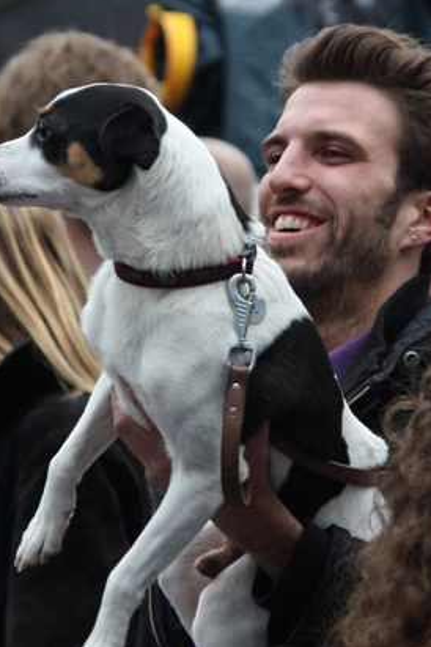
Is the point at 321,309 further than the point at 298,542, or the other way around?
the point at 321,309

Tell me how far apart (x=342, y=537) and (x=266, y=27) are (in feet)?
24.8

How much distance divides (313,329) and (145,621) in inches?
30.1

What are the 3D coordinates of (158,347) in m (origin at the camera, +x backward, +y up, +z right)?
(-4.53, -0.04, -0.09)

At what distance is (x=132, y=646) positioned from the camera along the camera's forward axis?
246 inches

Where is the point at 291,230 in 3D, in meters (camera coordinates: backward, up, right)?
(-5.48, 0.17, 0.14)

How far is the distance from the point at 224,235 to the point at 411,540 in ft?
2.89

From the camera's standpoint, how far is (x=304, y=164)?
553 centimetres

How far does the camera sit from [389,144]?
5.58 metres

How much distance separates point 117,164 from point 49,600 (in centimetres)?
116

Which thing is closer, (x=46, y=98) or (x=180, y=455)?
(x=180, y=455)

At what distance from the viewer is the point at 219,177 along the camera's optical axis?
484cm

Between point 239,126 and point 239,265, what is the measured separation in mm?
7307

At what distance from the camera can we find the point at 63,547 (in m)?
5.64

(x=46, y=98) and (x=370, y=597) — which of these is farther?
(x=46, y=98)

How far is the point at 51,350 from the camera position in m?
5.95

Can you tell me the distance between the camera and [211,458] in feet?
14.8

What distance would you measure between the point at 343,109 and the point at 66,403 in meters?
0.82

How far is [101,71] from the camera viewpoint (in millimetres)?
7567

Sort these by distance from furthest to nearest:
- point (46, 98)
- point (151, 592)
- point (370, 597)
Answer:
point (46, 98) > point (151, 592) > point (370, 597)

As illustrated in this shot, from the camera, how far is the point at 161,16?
11.9 m

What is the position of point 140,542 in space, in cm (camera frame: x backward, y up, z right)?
(-446, -33, -11)

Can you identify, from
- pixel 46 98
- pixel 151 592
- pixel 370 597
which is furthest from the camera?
pixel 46 98
